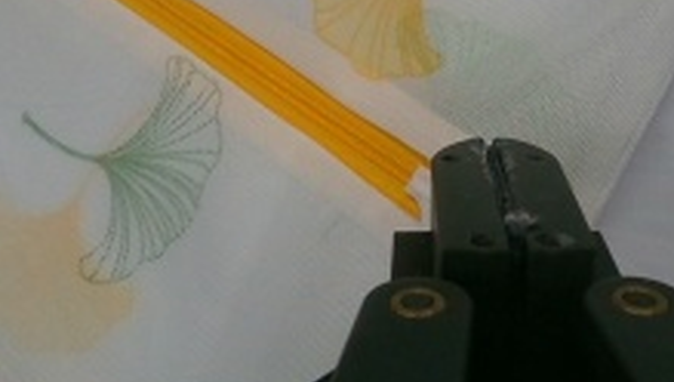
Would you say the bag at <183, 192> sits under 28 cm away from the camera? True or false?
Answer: true
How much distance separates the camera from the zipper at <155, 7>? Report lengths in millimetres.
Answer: Roughly 183 mm from the viewpoint.
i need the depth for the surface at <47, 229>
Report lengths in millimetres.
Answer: It's roughly 182 mm from the lens.
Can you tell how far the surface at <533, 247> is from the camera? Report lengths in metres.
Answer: Its depth is about 0.075 m.
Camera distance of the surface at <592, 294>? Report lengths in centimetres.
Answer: 7.1 cm, roughly.
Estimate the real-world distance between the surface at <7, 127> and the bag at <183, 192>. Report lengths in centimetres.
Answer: Straight line: 6.3 cm.
